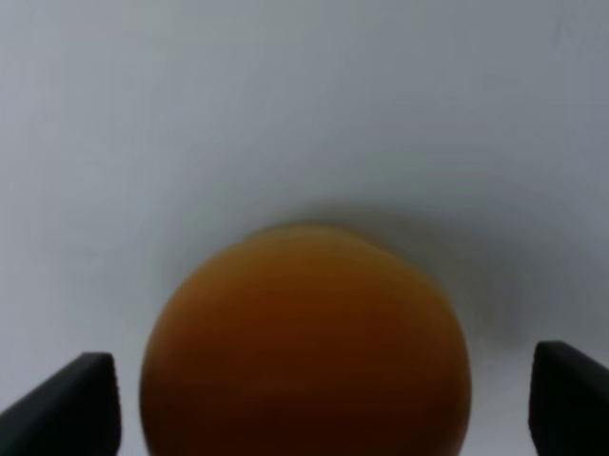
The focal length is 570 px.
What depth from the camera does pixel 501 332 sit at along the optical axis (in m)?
0.14

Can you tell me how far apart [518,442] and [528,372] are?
20mm

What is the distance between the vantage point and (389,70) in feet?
0.43

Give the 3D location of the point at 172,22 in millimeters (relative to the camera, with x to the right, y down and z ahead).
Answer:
(-30, -48, 131)

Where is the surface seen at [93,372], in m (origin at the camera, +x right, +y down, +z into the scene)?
(-0.039, 0.026, 0.108)

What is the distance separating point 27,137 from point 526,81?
11.7cm

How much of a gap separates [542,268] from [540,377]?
3.6 cm

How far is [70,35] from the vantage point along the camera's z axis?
0.13 metres

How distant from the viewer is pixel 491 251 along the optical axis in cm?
14.1

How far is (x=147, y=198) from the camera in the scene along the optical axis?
0.14m

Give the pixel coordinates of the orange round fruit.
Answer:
(304,342)

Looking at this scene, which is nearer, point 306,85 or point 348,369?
point 348,369

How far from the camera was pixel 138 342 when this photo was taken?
0.489 feet

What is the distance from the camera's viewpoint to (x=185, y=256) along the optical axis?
0.470ft

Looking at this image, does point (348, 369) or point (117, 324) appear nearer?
point (348, 369)

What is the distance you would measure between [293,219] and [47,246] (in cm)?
6.2

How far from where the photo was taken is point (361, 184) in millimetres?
138
